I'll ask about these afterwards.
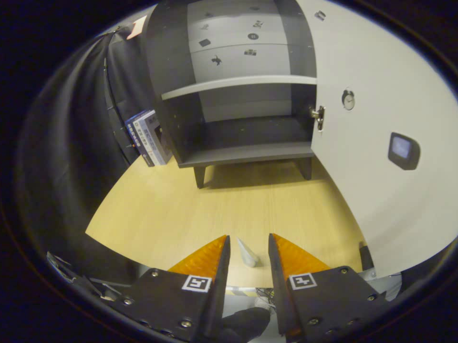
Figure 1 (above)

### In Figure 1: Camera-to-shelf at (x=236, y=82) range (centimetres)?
25.5 cm

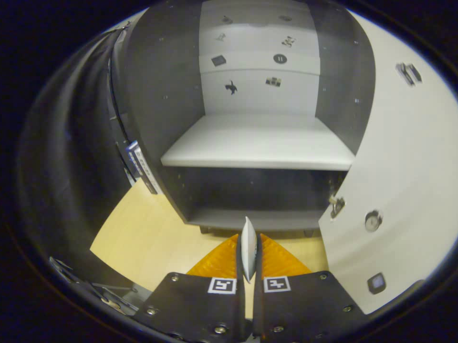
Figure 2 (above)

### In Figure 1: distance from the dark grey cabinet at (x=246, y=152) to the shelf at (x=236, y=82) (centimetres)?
19.5 cm

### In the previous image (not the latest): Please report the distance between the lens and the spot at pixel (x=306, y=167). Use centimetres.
40.5 cm

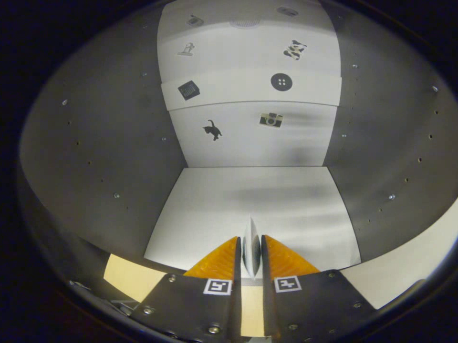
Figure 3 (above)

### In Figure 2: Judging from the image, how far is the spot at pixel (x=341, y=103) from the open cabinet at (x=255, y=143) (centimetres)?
21.6 cm

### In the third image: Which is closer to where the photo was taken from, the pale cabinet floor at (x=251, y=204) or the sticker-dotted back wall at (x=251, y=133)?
the pale cabinet floor

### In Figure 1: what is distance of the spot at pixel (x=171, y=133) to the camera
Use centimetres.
33.3 cm

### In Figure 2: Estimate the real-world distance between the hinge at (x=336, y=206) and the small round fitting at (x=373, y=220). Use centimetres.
10.9 cm

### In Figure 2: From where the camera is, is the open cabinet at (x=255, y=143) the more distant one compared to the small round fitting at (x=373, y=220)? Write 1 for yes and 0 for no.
1

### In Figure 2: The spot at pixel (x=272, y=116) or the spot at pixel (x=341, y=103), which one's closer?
the spot at pixel (x=341, y=103)

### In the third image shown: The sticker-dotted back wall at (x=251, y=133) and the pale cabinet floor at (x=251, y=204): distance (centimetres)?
16.6 cm

